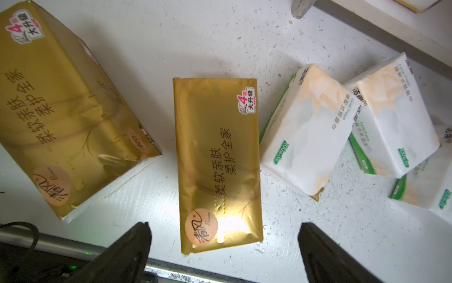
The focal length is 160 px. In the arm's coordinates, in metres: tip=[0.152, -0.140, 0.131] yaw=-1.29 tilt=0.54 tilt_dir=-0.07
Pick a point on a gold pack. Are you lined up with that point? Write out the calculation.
Gold pack: pixel (217, 159)
Where the gripper would land: (214, 202)
Offset right in the image: about 0.003 m
Offset up in the image: about 0.037 m
Image right, in the arm's axes = (cos(yaw), sin(yaw)) = (cos(-1.29), sin(-1.29)) = (0.277, -0.961)
Image up, in the arm's axes = (-sin(yaw), cos(yaw)) = (0.961, 0.277)
Move = offset right * image right + offset up * image up = 0.003 * (0.277, -0.961) + 0.037 * (0.961, 0.277) = (0.036, 0.007) m
New position = tip + move = (0.152, -0.140) + (0.036, 0.007) = (0.188, -0.133) m
Distance to move = sqrt(0.036^2 + 0.007^2) = 0.037 m
Lined up (within 0.02 m)? 0.037 >= 0.02, so no
